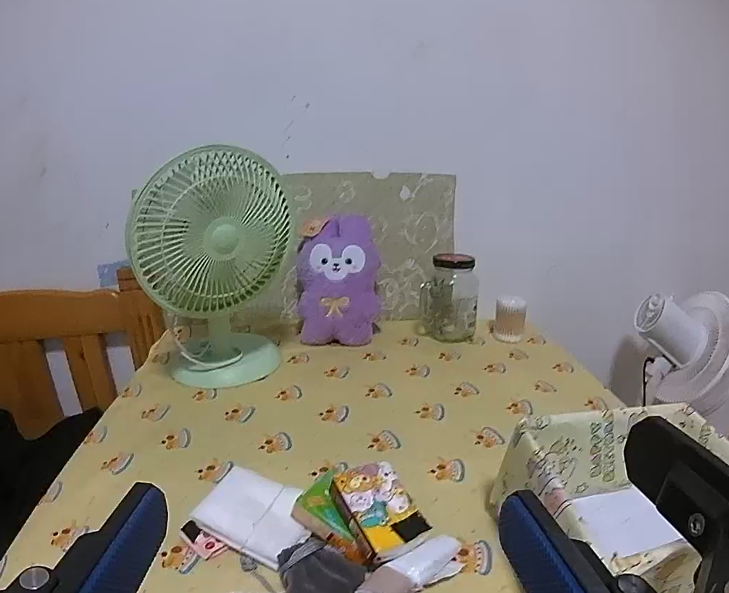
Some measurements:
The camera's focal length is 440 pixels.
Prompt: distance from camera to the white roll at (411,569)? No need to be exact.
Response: Around 256 millimetres.

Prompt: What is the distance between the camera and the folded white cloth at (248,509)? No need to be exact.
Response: Around 308 millimetres.

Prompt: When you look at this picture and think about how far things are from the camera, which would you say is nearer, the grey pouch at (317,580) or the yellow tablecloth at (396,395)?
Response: The grey pouch.

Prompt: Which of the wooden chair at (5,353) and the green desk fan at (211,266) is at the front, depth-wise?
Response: The green desk fan.

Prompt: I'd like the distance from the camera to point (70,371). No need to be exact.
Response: Around 759 millimetres.

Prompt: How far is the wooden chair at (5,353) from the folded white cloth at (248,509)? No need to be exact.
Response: Around 812 millimetres.

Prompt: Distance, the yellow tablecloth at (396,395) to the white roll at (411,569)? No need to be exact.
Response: Around 305 millimetres.

